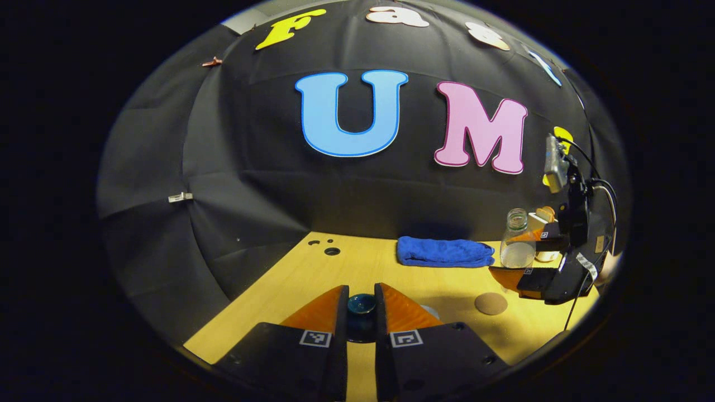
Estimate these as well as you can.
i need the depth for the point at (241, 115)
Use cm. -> 48.2 centimeters
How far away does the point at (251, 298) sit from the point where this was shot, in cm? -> 32.2 centimeters
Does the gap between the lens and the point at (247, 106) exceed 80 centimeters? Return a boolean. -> False
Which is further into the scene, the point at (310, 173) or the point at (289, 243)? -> The point at (289, 243)
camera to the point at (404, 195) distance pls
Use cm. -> 58.7 centimeters
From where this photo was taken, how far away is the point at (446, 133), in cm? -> 45.6 centimeters
